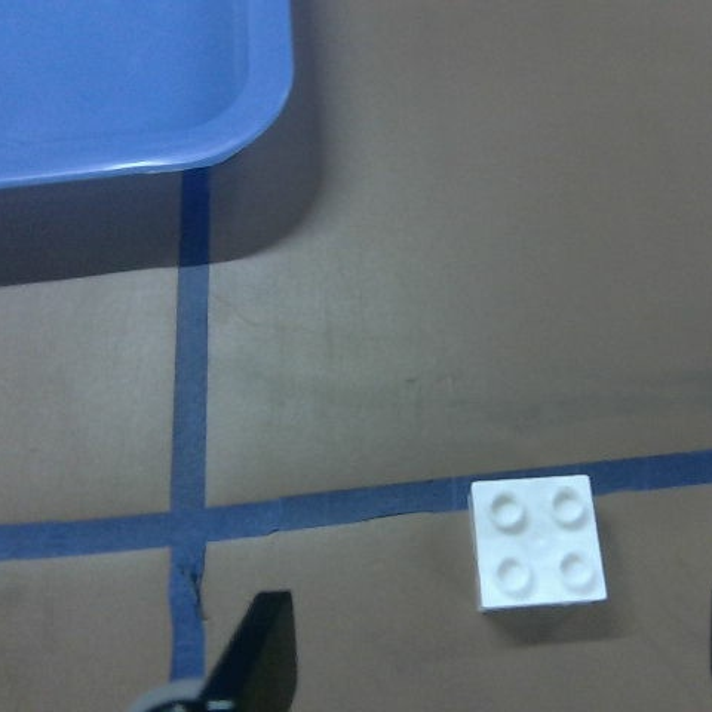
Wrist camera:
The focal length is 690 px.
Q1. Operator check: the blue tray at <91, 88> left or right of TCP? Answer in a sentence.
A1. Relative to the gripper, the blue tray at <91, 88> is on the left.

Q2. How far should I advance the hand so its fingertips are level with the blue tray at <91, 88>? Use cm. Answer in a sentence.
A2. The fingertips would draw level with the blue tray at <91, 88> after a forward move of 10.9 cm.

